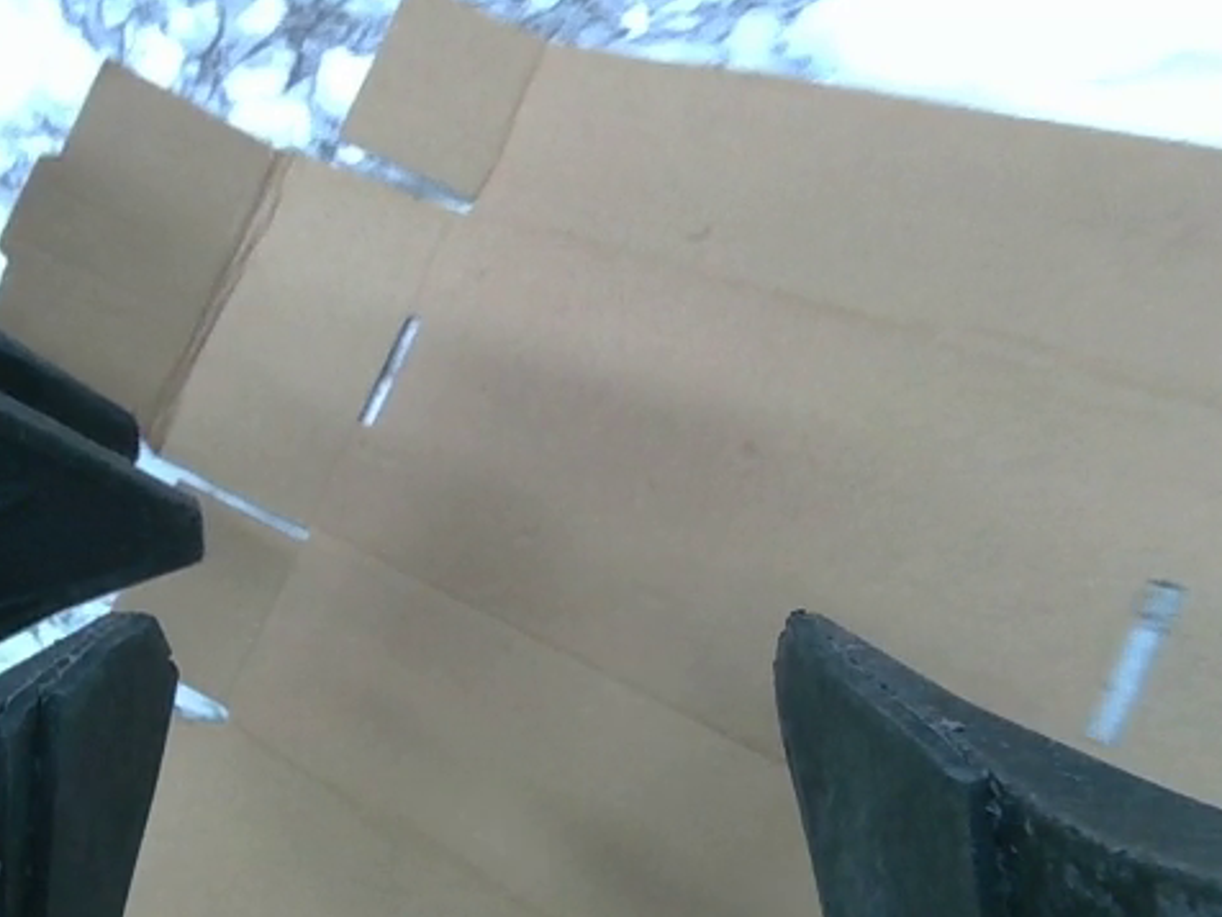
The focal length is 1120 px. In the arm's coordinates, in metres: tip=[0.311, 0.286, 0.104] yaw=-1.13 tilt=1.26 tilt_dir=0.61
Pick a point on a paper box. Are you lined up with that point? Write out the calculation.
Paper box: pixel (851, 342)
Spot straight below the gripper: (689, 724)
Gap right in the image: about 0.040 m
Gap up in the image: about 0.074 m
Image right, in the arm's axes = (cos(yaw), sin(yaw)) = (cos(-1.13), sin(-1.13)) = (0.427, -0.904)
Image up, in the arm's axes = (-sin(yaw), cos(yaw)) = (0.904, 0.427)
Move = gap right * image right + gap up * image up = 0.040 * (0.427, -0.904) + 0.074 * (0.904, 0.427) = (0.084, -0.005) m
New position = tip + move = (0.311, 0.286) + (0.084, -0.005) = (0.395, 0.281) m
Length of the move = sqrt(0.084^2 + (-0.005)^2) = 0.084 m
Lined up (within 0.02 m)? 0.084 >= 0.02, so no
